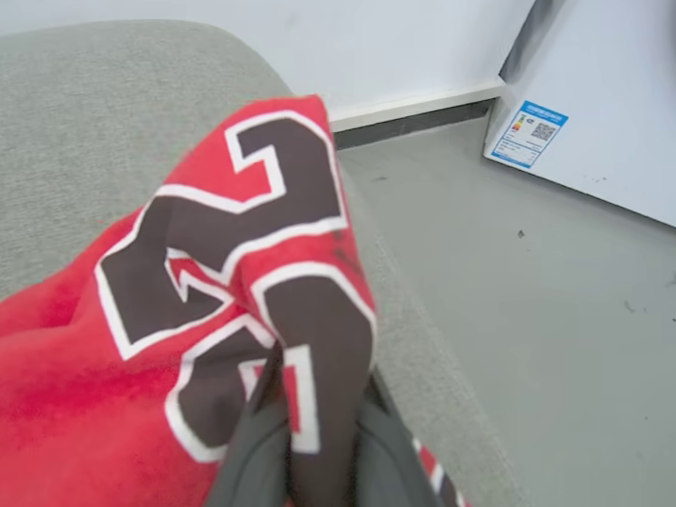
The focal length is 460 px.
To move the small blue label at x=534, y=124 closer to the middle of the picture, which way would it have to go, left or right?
left
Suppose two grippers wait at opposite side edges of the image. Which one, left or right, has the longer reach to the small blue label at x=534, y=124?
left
